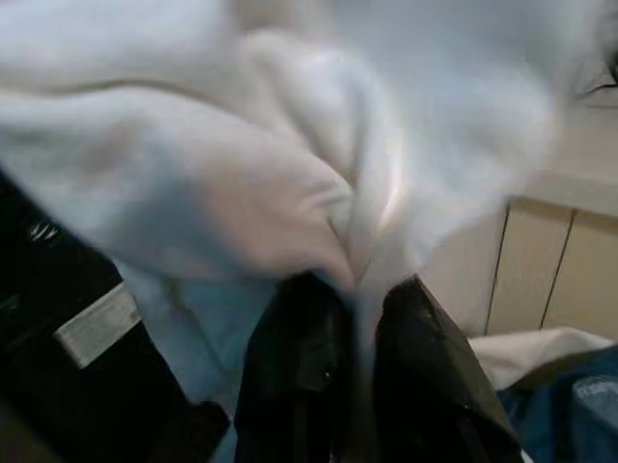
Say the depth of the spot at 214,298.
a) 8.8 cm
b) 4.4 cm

a) 8.8 cm

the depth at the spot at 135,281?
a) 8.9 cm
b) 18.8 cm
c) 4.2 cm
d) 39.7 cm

a) 8.9 cm

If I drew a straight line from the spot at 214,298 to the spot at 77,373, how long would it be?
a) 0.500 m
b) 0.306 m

b) 0.306 m

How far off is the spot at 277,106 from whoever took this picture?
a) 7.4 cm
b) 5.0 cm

a) 7.4 cm

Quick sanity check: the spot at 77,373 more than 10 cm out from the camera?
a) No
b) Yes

b) Yes

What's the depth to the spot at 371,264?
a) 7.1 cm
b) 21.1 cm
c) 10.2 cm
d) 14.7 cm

a) 7.1 cm

